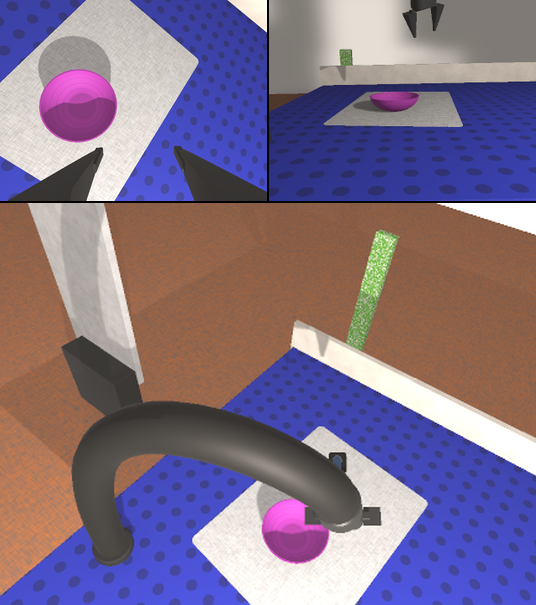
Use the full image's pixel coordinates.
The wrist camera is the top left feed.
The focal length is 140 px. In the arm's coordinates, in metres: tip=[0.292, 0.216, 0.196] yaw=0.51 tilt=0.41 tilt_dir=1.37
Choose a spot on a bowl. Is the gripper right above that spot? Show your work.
Bowl: pixel (78, 105)
Spot straight below the gripper: (112, 131)
Offset right in the image ≈ -0.084 m
Offset up in the image ≈ 0.067 m
Image right, in the arm's axes = (cos(yaw), sin(yaw)) = (cos(0.51), sin(0.51)) = (0.873, 0.488)
Image up, in the arm's axes = (-sin(yaw), cos(yaw)) = (-0.488, 0.873)
Move = offset right × image right + offset up × image up = -0.084 × (0.873, 0.488) + 0.067 × (-0.488, 0.873) = (-0.106, 0.017) m
Target = tip + move = (0.292, 0.216) + (-0.106, 0.017) = (0.186, 0.233) m
Length of the move = √((-0.106)² + 0.017²) = 0.107 m
Lined up (within 0.02 m)? 0.107 ≥ 0.02, so no
